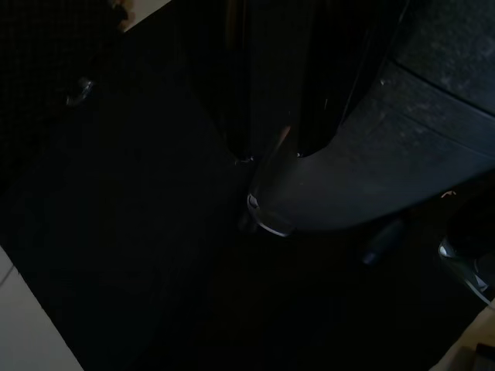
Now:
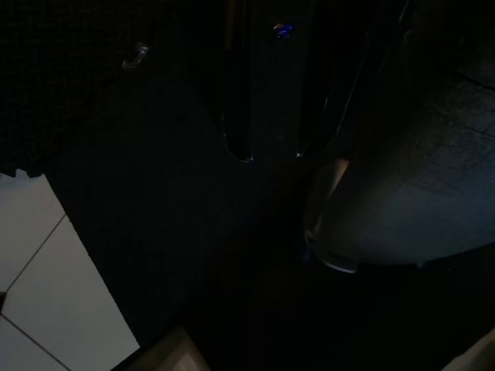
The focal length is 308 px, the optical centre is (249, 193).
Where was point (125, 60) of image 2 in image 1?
[69, 97]
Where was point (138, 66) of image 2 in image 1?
[84, 101]
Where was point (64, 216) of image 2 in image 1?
[12, 269]
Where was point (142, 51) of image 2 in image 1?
[87, 86]
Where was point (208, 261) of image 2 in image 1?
[173, 301]
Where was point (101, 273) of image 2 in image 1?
[58, 328]
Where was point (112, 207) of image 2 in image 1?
[66, 254]
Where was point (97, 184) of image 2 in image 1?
[48, 230]
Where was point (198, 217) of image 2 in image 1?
[159, 255]
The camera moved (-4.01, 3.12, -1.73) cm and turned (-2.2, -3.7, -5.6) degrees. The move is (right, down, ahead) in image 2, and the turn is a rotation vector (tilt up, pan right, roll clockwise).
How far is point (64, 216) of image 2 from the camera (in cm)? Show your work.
Same point in image 1: (12, 269)
Lens distortion: small
Corrected for the turn = (12, 269) rotated by (2.2, 3.7, 5.6) degrees = (38, 232)
Shift in x = 38 - 64 = -26 px
Pixels from centre = 38 - 249 = -211 px
Depth = (focal length × move right - pixels from centre × move ahead) / shift = (308 × (-4.01) - (-211) × (-1.73)) / (-26) = (-1235.08 - 365.03) / (-26) = -1600.11 / (-26) = 61.5 cm
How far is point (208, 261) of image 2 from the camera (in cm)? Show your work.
Same point in image 1: (173, 301)
Lens distortion: small
Corrected for the turn = (173, 301) rotated by (2.2, 3.7, 5.6) degrees = (185, 280)
Shift in x = 185 - 208 = -23 px
Pixels from centre = 185 - 249 = -64 px
Depth = (focal length × move right - pixels from centre × move ahead) / shift = (308 × (-4.01) - (-64) × (-1.73)) / (-23) = (-1235.08 - 110.72) / (-23) = -1345.8 / (-23) = 58.5 cm
